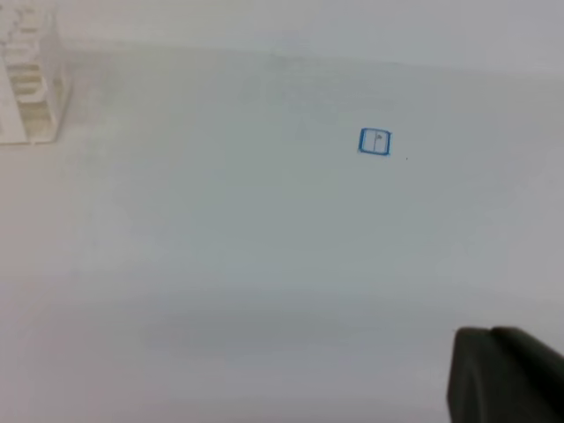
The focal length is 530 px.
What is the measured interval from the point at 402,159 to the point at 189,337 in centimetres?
24.5

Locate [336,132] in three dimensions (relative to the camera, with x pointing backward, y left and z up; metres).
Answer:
(-0.466, -0.055, 0.082)

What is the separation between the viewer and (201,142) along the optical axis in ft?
1.429

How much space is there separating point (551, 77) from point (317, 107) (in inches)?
10.92

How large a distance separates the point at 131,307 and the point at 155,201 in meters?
0.095

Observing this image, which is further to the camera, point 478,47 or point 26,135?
point 478,47

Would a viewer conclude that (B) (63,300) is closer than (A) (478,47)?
Yes

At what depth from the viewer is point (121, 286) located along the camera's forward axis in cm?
31.7

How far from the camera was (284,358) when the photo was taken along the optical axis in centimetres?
29.4

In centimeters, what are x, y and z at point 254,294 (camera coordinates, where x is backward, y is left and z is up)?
(-32.4, 1.1, -4.1)

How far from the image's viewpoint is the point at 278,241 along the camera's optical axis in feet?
1.180

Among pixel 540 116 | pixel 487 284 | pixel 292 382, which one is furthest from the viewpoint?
pixel 540 116

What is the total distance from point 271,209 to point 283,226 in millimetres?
18

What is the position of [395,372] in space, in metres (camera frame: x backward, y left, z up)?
(-0.296, -0.067, -0.080)

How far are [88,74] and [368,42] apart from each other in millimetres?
287

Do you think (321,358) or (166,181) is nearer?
(321,358)

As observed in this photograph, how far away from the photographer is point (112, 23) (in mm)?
553

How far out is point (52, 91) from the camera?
404 millimetres

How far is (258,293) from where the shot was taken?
325 mm

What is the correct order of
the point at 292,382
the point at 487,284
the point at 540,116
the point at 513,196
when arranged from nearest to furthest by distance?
the point at 292,382, the point at 487,284, the point at 513,196, the point at 540,116

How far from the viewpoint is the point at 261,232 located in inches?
14.37

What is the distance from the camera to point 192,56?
0.545 meters

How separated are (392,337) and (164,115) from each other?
27.0cm
